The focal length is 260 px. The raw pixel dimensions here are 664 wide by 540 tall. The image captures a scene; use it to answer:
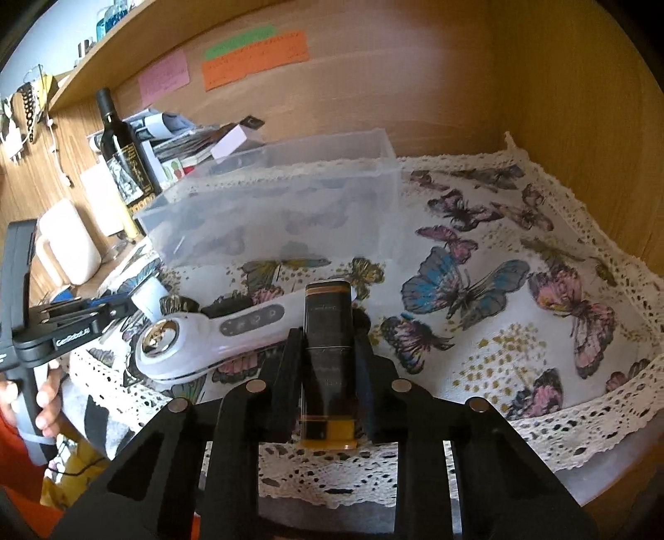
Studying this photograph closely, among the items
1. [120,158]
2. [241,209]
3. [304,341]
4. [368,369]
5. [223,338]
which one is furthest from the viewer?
[120,158]

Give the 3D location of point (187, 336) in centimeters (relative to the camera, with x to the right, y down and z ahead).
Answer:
(-7.9, 3.5, 12.8)

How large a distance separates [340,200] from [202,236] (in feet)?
0.419

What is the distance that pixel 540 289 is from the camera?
0.405 ft

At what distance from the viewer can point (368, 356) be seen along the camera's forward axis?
0.096m

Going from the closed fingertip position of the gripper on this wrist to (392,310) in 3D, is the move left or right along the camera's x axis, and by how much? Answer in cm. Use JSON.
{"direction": "right", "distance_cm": 4.1}

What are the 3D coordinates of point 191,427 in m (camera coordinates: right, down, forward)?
(-0.041, 0.047, 0.061)

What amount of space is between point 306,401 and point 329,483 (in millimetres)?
40

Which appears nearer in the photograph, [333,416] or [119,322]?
[333,416]

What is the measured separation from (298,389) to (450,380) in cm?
7.3

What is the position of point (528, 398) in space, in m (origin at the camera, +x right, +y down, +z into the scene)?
(0.100, 0.060, 0.085)

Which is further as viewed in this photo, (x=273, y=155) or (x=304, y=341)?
(x=273, y=155)

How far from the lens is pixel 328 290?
0.121m

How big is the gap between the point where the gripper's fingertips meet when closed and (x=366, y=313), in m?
0.041

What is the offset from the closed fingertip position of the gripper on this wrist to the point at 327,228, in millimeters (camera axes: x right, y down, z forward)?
(0, -71, 61)

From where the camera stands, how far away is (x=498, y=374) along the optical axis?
0.307ft

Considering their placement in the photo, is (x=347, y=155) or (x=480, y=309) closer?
(x=480, y=309)

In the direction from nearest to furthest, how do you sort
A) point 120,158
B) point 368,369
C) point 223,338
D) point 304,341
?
point 368,369 < point 304,341 < point 223,338 < point 120,158

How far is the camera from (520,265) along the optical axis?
0.442 feet

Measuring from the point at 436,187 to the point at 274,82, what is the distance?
1.059 feet

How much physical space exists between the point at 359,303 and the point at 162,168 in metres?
0.406

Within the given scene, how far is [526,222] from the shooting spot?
7.71 inches

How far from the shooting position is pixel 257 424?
0.214ft

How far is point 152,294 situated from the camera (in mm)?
177

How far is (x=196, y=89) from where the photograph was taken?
0.350 metres

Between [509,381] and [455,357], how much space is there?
0.032m

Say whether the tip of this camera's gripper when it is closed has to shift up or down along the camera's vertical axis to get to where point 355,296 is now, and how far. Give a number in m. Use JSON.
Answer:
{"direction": "up", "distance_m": 0.022}
